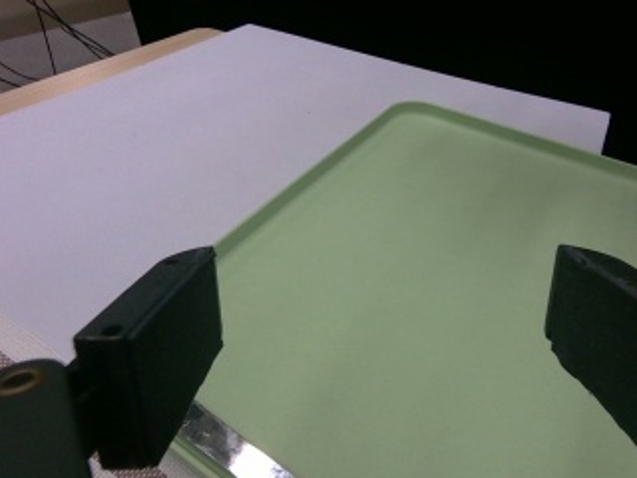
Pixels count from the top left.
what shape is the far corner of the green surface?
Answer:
rounded
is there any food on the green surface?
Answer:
no, there's no food on it.
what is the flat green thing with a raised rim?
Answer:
a green tray
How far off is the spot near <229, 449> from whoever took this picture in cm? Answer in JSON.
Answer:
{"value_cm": 19.5}
